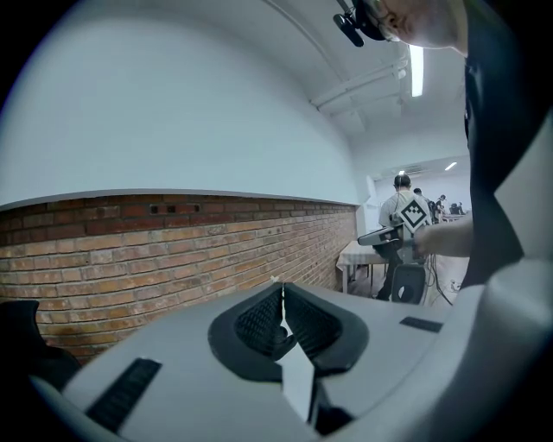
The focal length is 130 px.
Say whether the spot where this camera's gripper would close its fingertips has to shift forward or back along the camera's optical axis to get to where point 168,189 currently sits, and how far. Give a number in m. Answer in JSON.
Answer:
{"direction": "forward", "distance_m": 0.283}

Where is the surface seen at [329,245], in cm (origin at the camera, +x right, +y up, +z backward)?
(64.5, -32.0, -157.8)

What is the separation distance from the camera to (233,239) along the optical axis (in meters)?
0.709

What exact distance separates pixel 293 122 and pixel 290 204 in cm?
74.8

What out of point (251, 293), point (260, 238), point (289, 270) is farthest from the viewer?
point (289, 270)

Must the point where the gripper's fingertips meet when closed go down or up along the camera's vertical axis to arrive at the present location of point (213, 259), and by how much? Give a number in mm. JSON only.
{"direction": "down", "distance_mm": 148}

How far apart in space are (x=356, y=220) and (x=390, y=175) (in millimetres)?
3297

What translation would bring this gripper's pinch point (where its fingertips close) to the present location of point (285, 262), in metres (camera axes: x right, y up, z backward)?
(0.044, -0.278, -0.876)

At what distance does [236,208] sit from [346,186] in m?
1.851

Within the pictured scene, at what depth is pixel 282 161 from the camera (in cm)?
84.3

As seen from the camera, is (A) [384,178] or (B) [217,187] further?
(A) [384,178]

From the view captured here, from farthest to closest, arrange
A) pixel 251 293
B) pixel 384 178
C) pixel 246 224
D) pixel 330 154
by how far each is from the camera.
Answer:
pixel 384 178 > pixel 330 154 > pixel 246 224 > pixel 251 293

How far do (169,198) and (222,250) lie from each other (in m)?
0.366

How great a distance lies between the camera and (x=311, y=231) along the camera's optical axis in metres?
1.290

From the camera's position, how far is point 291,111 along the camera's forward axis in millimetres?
999

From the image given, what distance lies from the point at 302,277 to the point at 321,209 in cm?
80.2

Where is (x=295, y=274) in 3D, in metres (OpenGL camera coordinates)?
(0.137, -0.456, -1.053)

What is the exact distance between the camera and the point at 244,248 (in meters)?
0.752

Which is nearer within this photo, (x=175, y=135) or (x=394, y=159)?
(x=175, y=135)

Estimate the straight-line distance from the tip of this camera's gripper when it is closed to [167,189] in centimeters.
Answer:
53.6

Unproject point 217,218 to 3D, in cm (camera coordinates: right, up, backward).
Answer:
(-32.7, 0.9, -65.2)

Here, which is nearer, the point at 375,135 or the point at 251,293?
the point at 251,293

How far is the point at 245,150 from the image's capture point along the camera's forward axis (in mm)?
635

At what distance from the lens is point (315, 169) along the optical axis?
1179 millimetres

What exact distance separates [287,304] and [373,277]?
282.5cm

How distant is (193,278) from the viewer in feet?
1.746

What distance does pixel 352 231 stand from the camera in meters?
2.388
